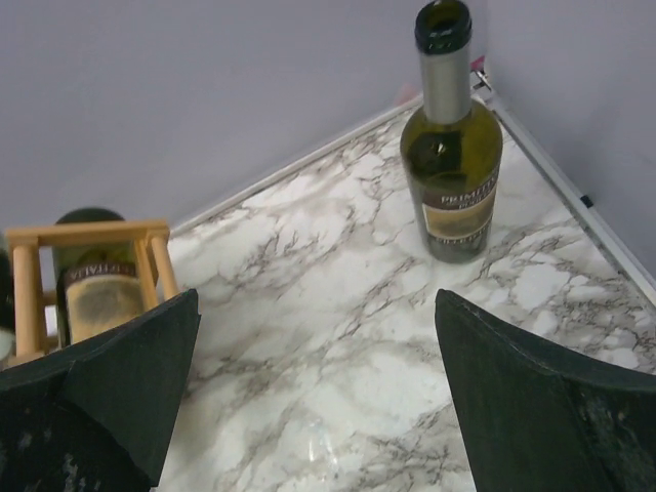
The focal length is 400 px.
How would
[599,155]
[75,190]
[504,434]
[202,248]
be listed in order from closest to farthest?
[504,434]
[599,155]
[75,190]
[202,248]

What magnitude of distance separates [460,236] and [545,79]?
0.727ft

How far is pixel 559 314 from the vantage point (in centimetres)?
39.9

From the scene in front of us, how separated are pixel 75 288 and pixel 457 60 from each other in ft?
1.13

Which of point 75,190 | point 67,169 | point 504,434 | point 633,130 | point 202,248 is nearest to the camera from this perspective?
point 504,434

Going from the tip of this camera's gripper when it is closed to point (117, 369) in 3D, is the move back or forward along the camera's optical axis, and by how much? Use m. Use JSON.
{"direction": "back", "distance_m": 0.056}

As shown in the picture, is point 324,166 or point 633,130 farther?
point 324,166

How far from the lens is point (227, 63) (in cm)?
41.1

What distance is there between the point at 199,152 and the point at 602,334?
484 mm

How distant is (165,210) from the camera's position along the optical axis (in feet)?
1.85

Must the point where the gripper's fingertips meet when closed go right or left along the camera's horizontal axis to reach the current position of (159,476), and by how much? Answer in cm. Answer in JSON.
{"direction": "left", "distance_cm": 4.4}

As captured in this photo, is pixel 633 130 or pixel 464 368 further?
pixel 633 130

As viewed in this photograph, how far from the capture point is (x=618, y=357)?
14.62 inches

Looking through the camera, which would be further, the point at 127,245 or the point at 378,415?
the point at 378,415

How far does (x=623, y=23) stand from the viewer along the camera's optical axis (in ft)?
1.00

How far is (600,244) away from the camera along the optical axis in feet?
1.35

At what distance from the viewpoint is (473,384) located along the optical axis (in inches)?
4.25

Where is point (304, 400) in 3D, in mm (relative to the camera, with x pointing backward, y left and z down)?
(-443, 29, 167)

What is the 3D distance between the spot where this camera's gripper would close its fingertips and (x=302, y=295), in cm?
34.2

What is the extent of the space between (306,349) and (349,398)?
0.07m

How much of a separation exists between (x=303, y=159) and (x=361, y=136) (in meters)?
0.09

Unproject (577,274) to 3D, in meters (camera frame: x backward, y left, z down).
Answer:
(-0.407, -0.252, 0.026)

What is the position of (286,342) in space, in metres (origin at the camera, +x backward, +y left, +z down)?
(-0.473, 0.052, 0.110)

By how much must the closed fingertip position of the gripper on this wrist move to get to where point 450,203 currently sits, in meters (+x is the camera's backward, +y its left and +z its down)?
(-0.155, -0.096, -0.054)

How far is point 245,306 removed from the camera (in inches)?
19.91

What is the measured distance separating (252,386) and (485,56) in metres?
0.52

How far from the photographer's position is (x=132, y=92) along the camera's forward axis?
40.0 centimetres
